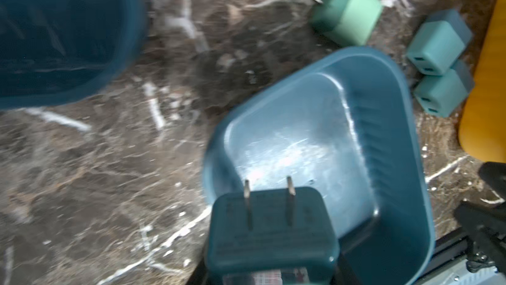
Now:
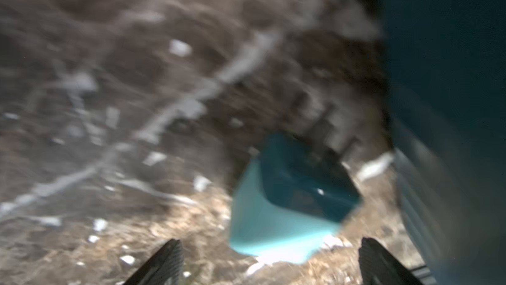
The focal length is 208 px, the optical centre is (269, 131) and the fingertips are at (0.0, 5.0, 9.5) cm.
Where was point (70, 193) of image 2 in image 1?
[129, 272]
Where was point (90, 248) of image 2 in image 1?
out of view
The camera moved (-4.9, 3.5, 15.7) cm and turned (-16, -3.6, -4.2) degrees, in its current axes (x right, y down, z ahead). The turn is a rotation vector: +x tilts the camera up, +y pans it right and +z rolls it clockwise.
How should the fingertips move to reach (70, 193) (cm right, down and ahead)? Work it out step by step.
Match in image 1: (129, 272)
Lens distortion: small
Corrected for the turn = (129, 272) rotated by (16, 3.6, 4.2) degrees = (156, 188)
Parallax in x = 156 - 70 = 86 px
Pixels from centre = 156 - 269 = -113 px
Depth = (focal length * move right - pixels from centre * move ahead) / parallax = (208 * (-4.9) - (-113) * 15.7) / 86 = (-1019.2 - (-1774.1)) / 86 = 754.9 / 86 = 8.8 cm
Right of the camera: about -8.5 cm
Down from the camera: about 2.4 cm
Offset = (right, down, depth) - fingertips = (-8.5, 2.4, 8.8) - (0.0, 5.0, 9.5) = (-8.5, -2.6, -0.7) cm
Between the fingers? no
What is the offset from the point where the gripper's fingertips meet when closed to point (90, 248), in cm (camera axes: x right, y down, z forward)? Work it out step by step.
Match in image 1: out of view, so can't triangulate
Depth by eye: about 10.7 cm
Right of the camera: about -9.3 cm
Down from the camera: about 5.7 cm
Offset = (right, down, depth) - fingertips = (-9.3, 5.7, 10.7) - (0.0, 5.0, 9.5) = (-9.3, 0.7, 1.2) cm
Between the fingers? no
